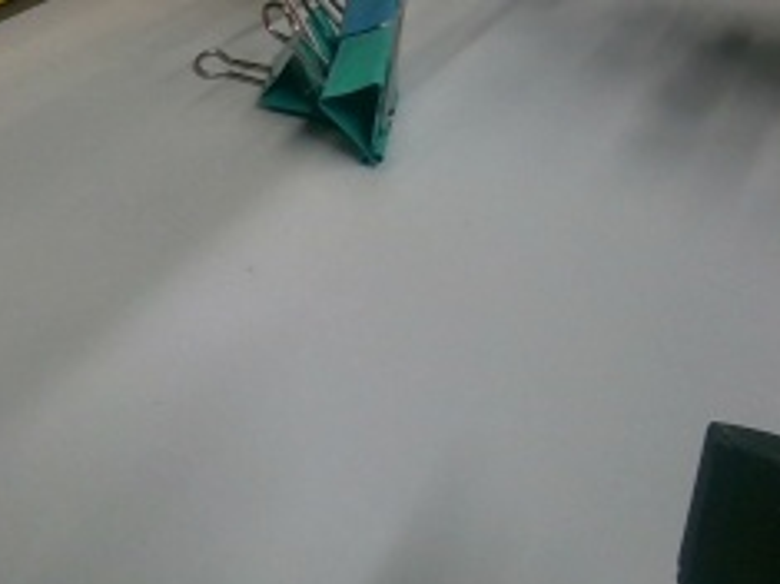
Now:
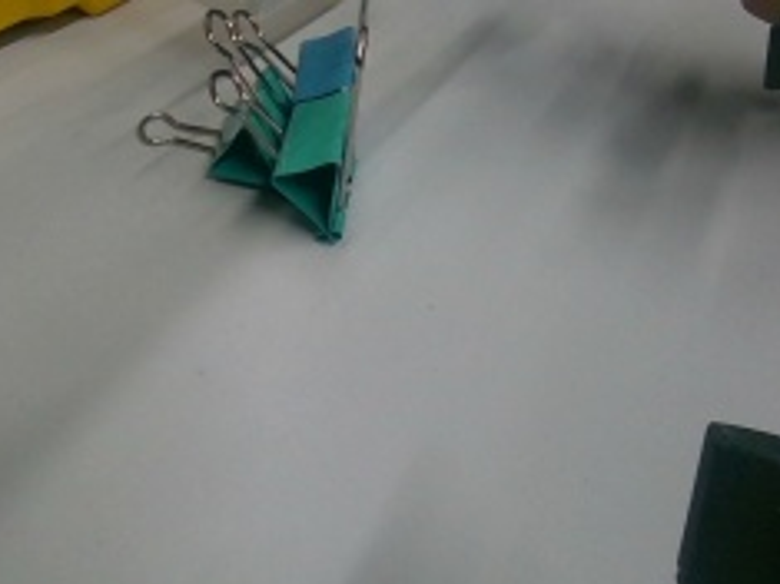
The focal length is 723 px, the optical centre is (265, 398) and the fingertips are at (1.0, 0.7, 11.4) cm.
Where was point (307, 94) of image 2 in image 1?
[353, 28]
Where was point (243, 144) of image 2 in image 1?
[293, 73]
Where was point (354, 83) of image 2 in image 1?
[397, 18]
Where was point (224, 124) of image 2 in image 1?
[274, 59]
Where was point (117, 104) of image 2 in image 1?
[177, 40]
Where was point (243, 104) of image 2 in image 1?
[294, 34]
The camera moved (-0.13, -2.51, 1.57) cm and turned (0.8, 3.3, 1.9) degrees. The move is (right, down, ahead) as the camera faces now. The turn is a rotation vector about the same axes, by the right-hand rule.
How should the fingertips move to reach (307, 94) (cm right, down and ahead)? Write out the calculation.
Same point in image 1: (353, 28)
Lens distortion: small
With the camera's turn undone = (353, 28) rotated by (-0.8, -3.3, -1.9) degrees = (299, 40)
Parallax in y = 40 - 94 = -54 px
Pixels from centre = 40 - 398 = -358 px
Depth = (focal length * move down - pixels from centre * move ahead) / parallax = (723 * (-2.51) - (-358) * 1.57) / (-54) = (-1814.73 - (-562.06)) / (-54) = -1252.67 / (-54) = 23.2 cm
Right of the camera = (x - centre x) * depth / focal length = (307 - 265) * 23.2 / 723 = 1.3 cm
Down from the camera = (y - centre y) * depth / focal length = (94 - 398) * 23.2 / 723 = -9.8 cm
From the fingertips = (right, down, depth) - fingertips = (1.3, -9.8, 23.2) - (1.0, 0.7, 11.4) = (0.3, -10.5, 11.8) cm
If I closed now, would that point be between the fingertips? no
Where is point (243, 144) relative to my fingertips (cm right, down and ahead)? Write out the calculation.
Same point in image 1: (293, 73)
Lens distortion: small
With the camera's turn undone = (293, 73) rotated by (-0.8, -3.3, -1.9) degrees = (241, 85)
Parallax in y = 85 - 144 = -59 px
Pixels from centre = 85 - 398 = -313 px
Depth = (focal length * move down - pixels from centre * move ahead) / parallax = (723 * (-2.51) - (-313) * 1.57) / (-59) = (-1814.73 - (-491.41)) / (-59) = -1323.32 / (-59) = 22.4 cm
Right of the camera = (x - centre x) * depth / focal length = (243 - 265) * 22.4 / 723 = -0.7 cm
Down from the camera = (y - centre y) * depth / focal length = (144 - 398) * 22.4 / 723 = -7.9 cm
From the fingertips = (right, down, depth) - fingertips = (-0.7, -7.9, 22.4) - (1.0, 0.7, 11.4) = (-1.7, -8.6, 11.0) cm
If I closed now, would that point be between the fingertips? no
